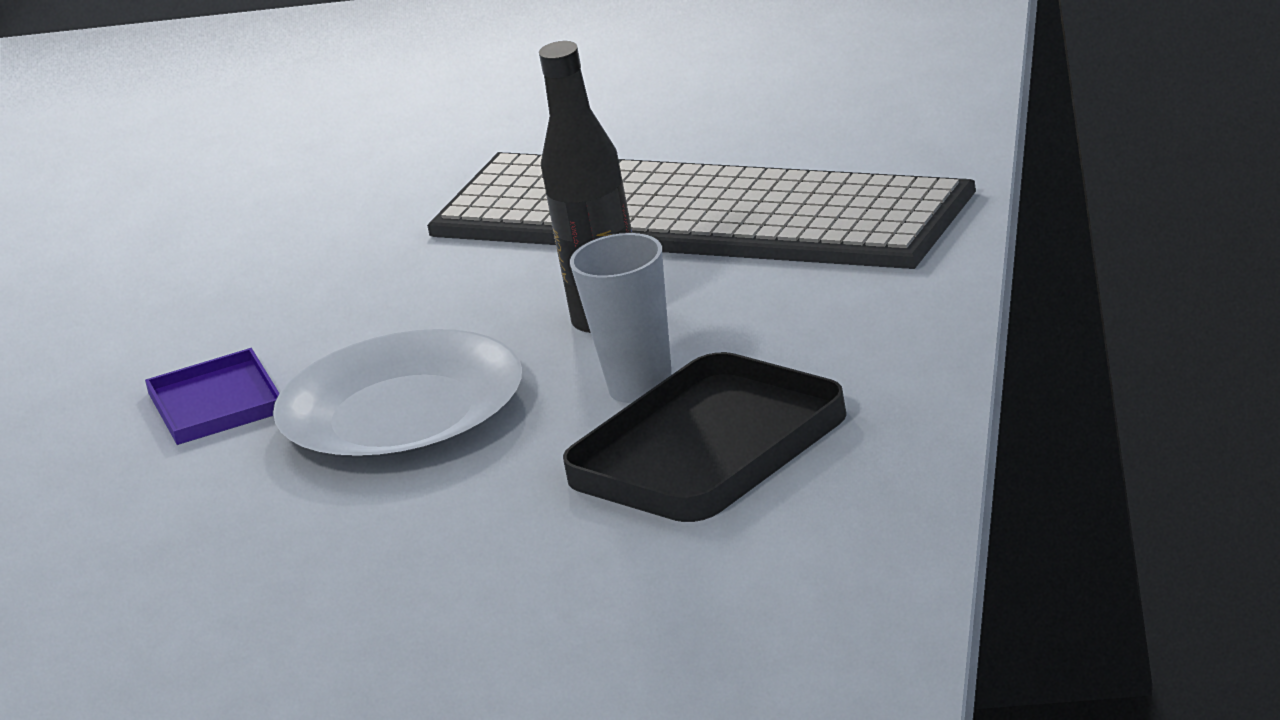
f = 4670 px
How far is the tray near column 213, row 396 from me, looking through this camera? The tray near column 213, row 396 sits 365 centimetres from the camera.
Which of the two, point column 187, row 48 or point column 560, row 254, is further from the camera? Of point column 187, row 48 and point column 560, row 254, the more distant from the viewpoint is point column 187, row 48.
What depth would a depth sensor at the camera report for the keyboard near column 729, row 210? In this image, the depth of the keyboard near column 729, row 210 is roughly 375 centimetres.
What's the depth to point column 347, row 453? Looking through the camera, point column 347, row 453 is about 349 centimetres away.
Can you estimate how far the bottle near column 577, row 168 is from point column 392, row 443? Taking depth into account, point column 392, row 443 and the bottle near column 577, row 168 are 26 centimetres apart.
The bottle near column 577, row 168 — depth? The depth of the bottle near column 577, row 168 is 357 centimetres.
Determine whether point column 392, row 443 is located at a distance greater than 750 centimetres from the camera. No
